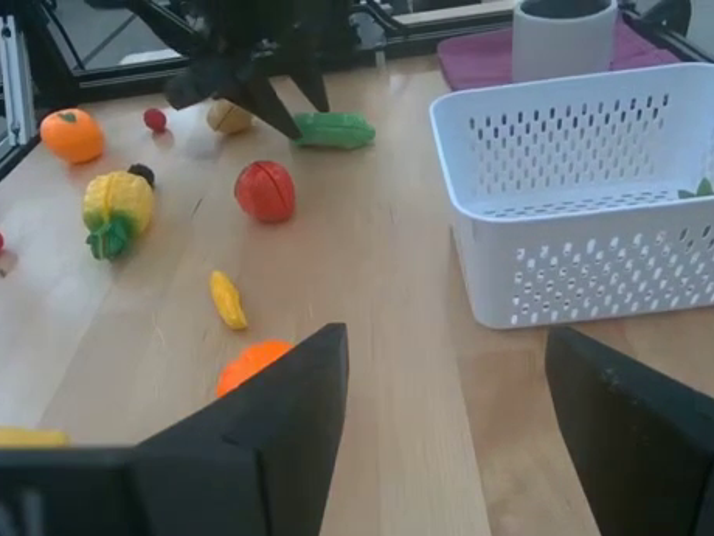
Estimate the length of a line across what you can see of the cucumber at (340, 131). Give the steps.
Real span ≈ 6.9 cm
Opposite edges: (301, 131), (374, 131)
Span in pixels = 374 - 301 = 73 px
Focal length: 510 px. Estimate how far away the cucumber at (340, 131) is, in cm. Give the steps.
Depth = focal length * real span / span in pixels = 510 * 6.9 / 73 = 48.2 cm
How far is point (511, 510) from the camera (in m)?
0.221
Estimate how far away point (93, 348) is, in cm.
32.0
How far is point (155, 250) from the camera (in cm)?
39.2
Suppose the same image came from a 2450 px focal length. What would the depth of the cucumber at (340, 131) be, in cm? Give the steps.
Depth = focal length * real span / span in pixels = 2450 * 6.9 / 73 = 231.6 cm
